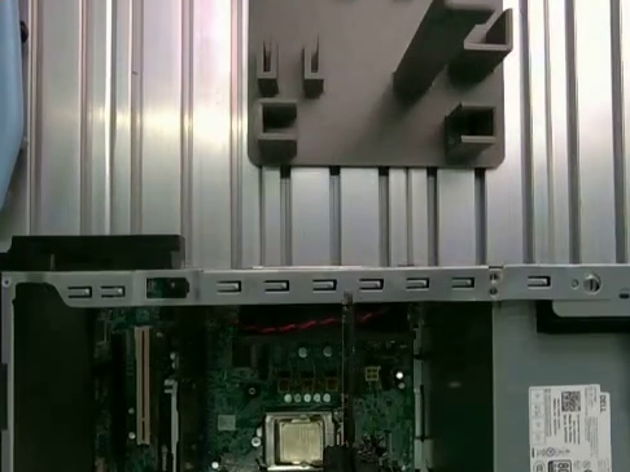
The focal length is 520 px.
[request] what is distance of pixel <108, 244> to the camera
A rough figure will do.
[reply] Approximately 27 centimetres.
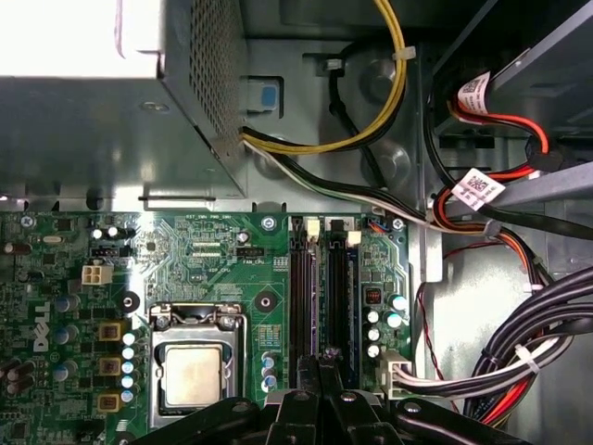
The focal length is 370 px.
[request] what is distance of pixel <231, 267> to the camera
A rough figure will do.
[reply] Approximately 20 centimetres.
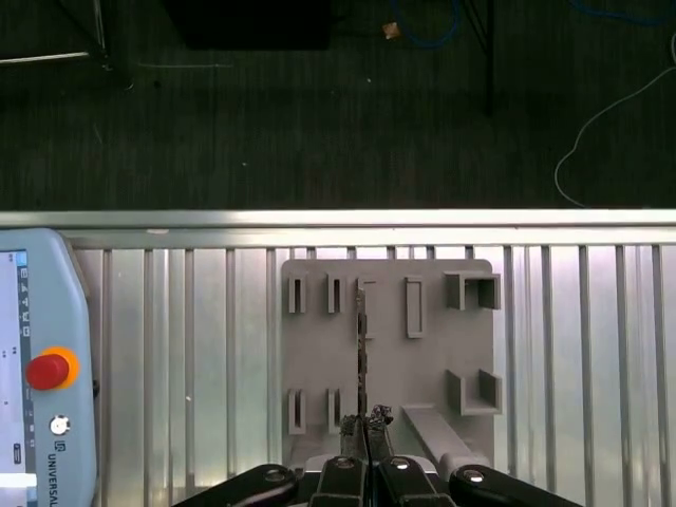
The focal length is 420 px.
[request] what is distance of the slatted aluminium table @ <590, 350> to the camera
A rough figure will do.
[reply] Approximately 42 centimetres.
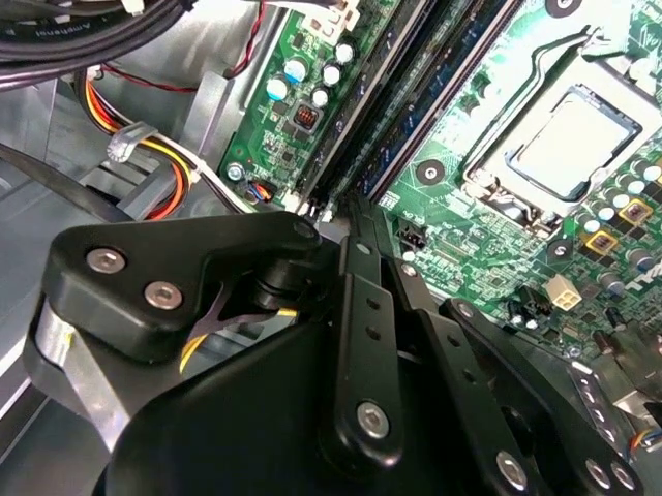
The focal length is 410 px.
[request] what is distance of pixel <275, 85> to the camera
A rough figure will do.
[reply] Approximately 15 centimetres.
